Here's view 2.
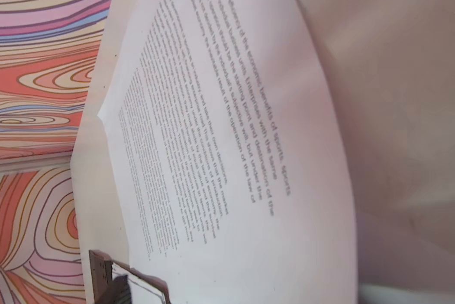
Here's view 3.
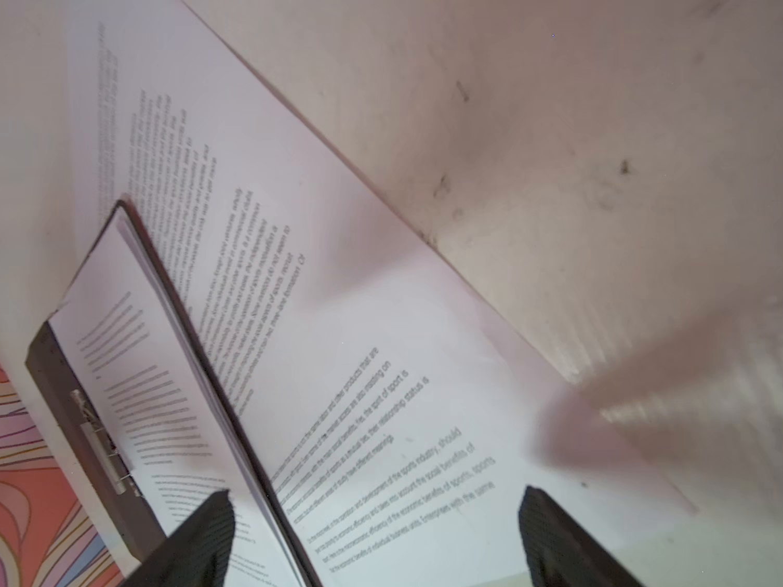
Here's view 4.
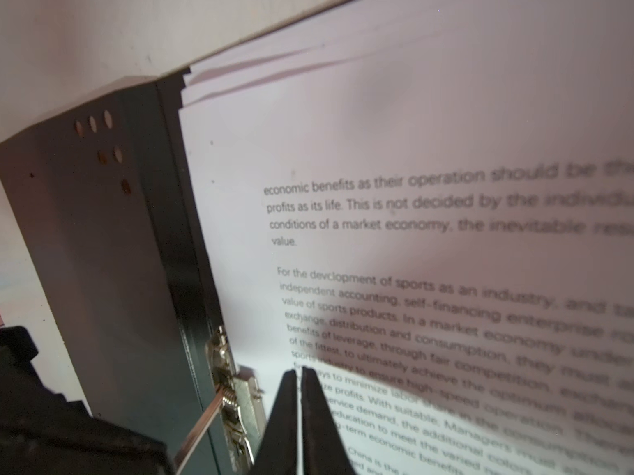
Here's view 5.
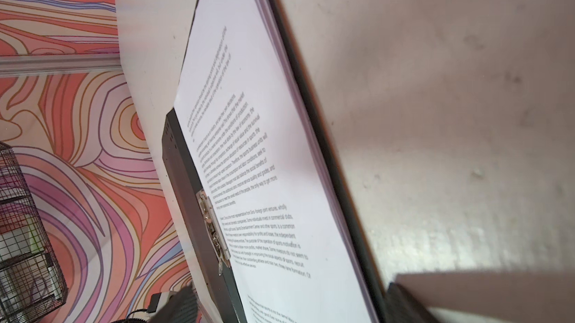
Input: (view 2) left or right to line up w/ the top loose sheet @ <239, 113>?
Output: Right
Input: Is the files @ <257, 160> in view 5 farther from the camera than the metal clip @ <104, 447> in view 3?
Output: No
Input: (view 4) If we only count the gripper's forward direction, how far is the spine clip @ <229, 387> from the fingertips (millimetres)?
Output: 31mm
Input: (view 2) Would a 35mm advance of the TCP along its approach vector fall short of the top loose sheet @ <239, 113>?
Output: Yes
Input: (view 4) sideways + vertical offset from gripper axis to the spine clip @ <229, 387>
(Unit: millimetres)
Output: Left by 33mm; down by 46mm
